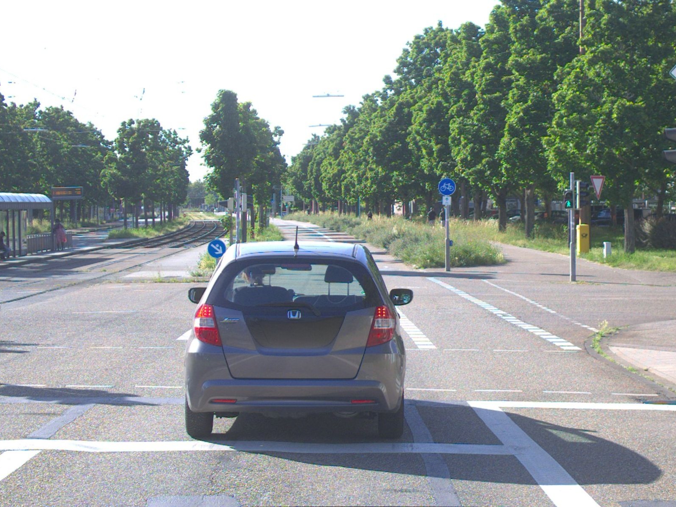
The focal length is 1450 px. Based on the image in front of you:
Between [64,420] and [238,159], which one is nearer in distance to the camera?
[64,420]

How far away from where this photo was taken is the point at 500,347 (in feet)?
67.7

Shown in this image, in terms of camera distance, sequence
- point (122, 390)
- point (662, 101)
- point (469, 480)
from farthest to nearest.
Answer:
point (662, 101)
point (122, 390)
point (469, 480)

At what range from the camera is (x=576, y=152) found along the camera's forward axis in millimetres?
52505

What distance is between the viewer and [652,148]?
5178 centimetres

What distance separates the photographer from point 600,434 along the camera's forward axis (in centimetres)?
1174

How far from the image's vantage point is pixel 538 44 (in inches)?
2567

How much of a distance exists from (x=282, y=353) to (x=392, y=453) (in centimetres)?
111

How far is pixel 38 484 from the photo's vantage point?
9074 mm

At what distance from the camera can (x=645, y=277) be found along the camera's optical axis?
146 feet

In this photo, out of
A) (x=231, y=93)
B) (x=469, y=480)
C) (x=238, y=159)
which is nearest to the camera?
(x=469, y=480)

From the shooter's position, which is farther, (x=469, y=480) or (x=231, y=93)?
(x=231, y=93)

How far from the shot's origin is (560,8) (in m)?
64.6

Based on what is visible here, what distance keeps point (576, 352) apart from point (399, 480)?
11095 millimetres

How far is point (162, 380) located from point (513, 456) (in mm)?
5960

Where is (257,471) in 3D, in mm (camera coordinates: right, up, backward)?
(-529, -1431, -9559)

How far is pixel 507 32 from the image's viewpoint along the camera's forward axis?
76.9 meters

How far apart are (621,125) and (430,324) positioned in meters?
27.4

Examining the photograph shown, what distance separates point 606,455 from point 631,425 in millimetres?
1933

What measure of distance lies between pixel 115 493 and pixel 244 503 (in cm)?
92

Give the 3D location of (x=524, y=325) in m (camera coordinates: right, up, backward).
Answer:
(3.27, -1.25, -25.42)

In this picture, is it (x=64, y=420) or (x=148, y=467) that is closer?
(x=148, y=467)

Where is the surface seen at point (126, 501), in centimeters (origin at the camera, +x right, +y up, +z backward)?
(-125, -146, -862)
